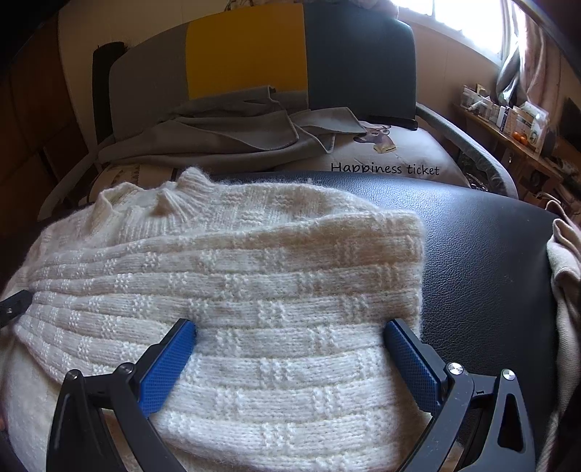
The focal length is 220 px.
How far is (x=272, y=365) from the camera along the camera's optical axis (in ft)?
0.297

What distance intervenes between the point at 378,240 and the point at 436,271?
0.217ft

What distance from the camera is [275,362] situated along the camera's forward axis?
0.091 meters

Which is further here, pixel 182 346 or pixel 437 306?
pixel 437 306

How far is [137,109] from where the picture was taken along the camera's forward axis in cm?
52.7

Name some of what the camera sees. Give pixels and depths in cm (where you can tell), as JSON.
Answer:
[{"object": "crumpled grey garment", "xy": [218, 138], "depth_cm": 43.6}, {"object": "cluttered shelf", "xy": [508, 116]}, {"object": "sleeve", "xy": [236, 283], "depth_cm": 11.7}, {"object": "beige cloth", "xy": [567, 276]}, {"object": "chair", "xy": [247, 51]}]

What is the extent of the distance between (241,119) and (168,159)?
0.686 ft

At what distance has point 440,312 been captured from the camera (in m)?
0.119

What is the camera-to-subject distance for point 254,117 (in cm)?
49.9

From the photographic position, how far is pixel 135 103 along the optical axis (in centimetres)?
51.2

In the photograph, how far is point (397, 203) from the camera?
184 mm

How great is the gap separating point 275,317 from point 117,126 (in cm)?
93.8

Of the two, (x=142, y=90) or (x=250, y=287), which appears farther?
(x=142, y=90)

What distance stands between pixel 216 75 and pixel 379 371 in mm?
758

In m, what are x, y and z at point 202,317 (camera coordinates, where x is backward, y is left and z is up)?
(-0.107, 0.045, -0.034)

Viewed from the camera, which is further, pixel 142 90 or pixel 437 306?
pixel 142 90

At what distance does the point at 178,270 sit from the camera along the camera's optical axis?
0.400 ft

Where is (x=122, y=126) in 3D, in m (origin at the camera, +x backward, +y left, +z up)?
(-0.558, 0.617, 0.471)
